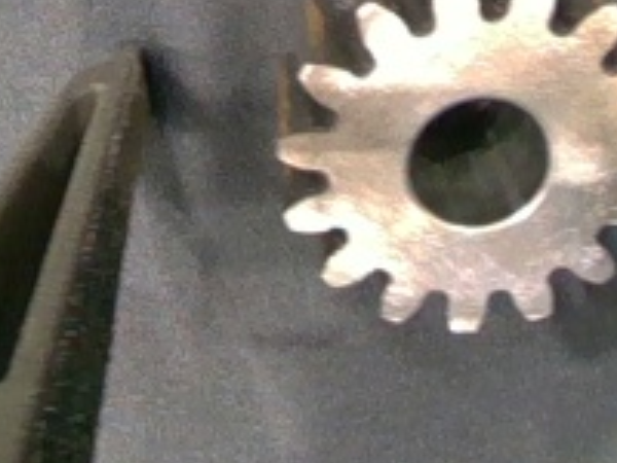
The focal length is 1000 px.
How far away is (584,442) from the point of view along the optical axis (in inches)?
6.29

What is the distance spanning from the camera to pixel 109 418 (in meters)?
0.154

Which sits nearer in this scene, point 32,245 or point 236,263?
point 32,245

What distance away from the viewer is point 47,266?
0.288ft

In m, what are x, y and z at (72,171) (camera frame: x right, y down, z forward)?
(-0.025, -0.006, 0.104)

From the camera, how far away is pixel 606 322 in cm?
14.8

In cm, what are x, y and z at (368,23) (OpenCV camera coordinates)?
(0.6, -2.1, 10.0)

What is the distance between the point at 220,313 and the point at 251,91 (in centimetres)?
3.5

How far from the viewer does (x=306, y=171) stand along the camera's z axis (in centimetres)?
11.3

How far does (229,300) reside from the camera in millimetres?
144

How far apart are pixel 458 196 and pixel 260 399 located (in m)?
0.054

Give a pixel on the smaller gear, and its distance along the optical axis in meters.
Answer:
(473, 162), 0.118 meters

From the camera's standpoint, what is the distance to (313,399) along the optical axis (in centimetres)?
15.4

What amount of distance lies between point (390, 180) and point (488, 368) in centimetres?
5.4

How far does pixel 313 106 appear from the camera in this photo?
11.1 cm
